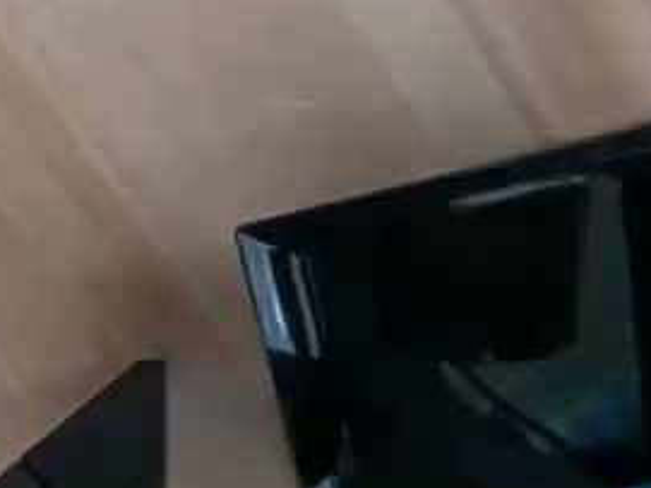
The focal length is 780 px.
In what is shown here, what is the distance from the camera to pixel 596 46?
113 millimetres

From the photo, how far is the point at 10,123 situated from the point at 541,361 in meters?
0.082

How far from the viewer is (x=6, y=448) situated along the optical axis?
0.360ft

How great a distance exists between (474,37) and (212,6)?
0.116 feet

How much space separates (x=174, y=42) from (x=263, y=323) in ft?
0.135

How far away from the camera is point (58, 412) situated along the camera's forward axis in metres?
0.110

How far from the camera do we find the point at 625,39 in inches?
4.49

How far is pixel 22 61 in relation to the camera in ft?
0.314

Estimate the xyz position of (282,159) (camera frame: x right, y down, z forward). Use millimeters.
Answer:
(-6, -11, 107)

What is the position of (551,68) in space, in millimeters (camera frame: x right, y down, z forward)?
(30, -24, 113)

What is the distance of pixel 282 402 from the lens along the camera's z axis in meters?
0.116

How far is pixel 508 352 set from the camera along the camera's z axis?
0.117 meters

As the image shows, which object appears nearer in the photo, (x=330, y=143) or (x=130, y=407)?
(x=130, y=407)

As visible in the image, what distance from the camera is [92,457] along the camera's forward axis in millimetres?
72

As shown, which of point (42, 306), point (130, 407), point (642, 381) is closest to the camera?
point (130, 407)

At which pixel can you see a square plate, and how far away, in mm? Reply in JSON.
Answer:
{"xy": [541, 352], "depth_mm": 118}
